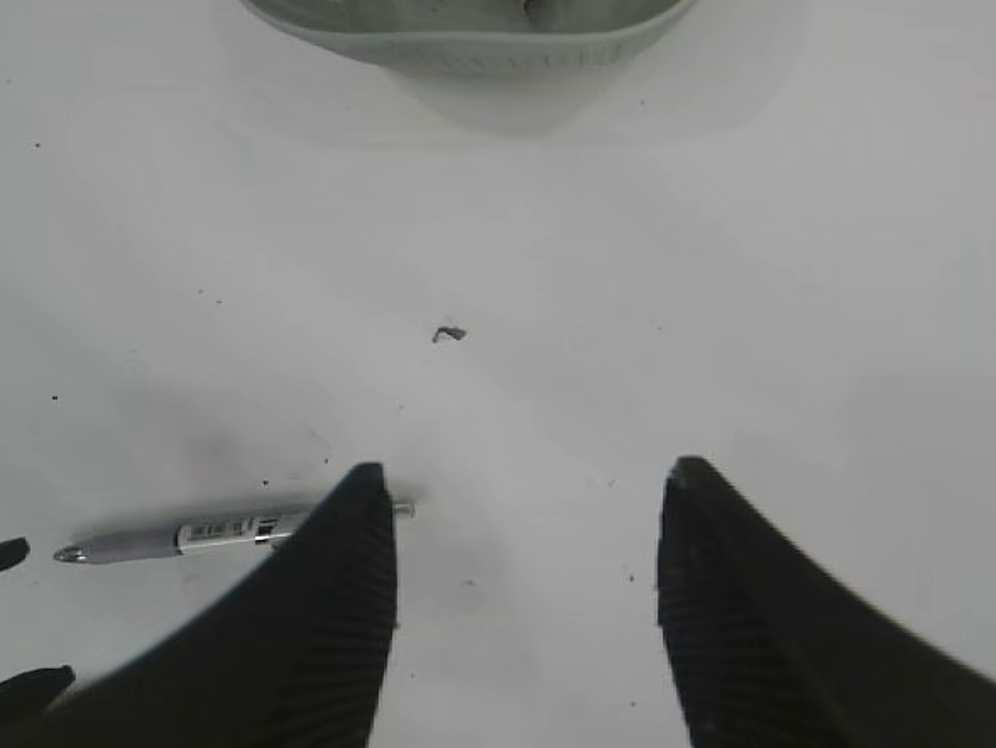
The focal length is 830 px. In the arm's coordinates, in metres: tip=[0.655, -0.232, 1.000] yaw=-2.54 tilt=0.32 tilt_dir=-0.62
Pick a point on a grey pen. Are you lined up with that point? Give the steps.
Grey pen: pixel (268, 527)
Where the gripper would land: (570, 305)
Error right in the image ≈ -0.120 m
Error up in the image ≈ -0.087 m
Image right, in the arm's axes = (cos(yaw), sin(yaw)) = (cos(-2.54), sin(-2.54)) = (-0.824, -0.566)
Image up, in the arm's axes = (-sin(yaw), cos(yaw)) = (0.566, -0.824)
Move = error right * image right + error up * image up = -0.120 * (-0.824, -0.566) + (-0.087) * (0.566, -0.824) = (0.050, 0.140) m
Goal = tip + move = (0.655, -0.232) + (0.050, 0.140) = (0.705, -0.092) m
Distance to move = sqrt(0.050^2 + 0.140^2) = 0.149 m
Lined up (within 0.02 m)? 0.149 >= 0.02, so no
